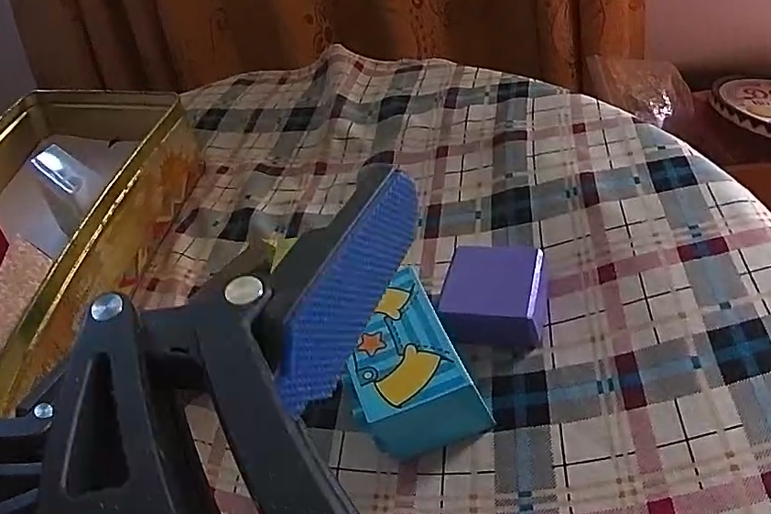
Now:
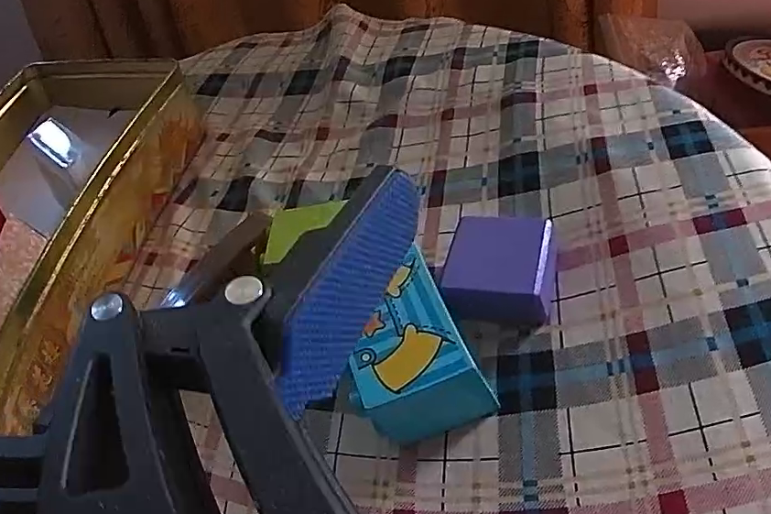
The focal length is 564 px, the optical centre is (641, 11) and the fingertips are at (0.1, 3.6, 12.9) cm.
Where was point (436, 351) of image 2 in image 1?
[435, 369]
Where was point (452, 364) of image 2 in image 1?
[450, 381]
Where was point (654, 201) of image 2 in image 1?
[640, 231]
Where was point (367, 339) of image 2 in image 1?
[369, 358]
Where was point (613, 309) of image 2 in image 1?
[603, 332]
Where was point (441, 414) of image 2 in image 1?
[440, 430]
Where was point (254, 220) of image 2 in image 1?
[255, 250]
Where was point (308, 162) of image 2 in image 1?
[306, 196]
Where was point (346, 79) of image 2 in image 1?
[343, 116]
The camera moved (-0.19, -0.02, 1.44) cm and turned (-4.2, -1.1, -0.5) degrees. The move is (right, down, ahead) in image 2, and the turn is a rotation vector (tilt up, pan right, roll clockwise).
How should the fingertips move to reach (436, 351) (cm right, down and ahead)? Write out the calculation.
In image 1: (435, 369)
Lens distortion: too large to triangulate
Estimated depth ~ 14.0 cm
Right of the camera ~ -6.2 cm
Down from the camera ~ 10.3 cm
Offset = (right, down, depth) - fingertips = (-6.2, 10.3, 14.0) - (0.1, 3.6, 12.9) = (-6.3, 6.7, 1.1) cm
Would the fingertips close on that exact spot? no
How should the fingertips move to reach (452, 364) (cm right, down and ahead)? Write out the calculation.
In image 1: (450, 381)
Lens distortion: too large to triangulate
Estimated depth ~ 13.6 cm
Right of the camera ~ -5.6 cm
Down from the camera ~ 10.4 cm
Offset = (right, down, depth) - fingertips = (-5.6, 10.4, 13.6) - (0.1, 3.6, 12.9) = (-5.7, 6.8, 0.7) cm
Would the fingertips close on that exact spot? no
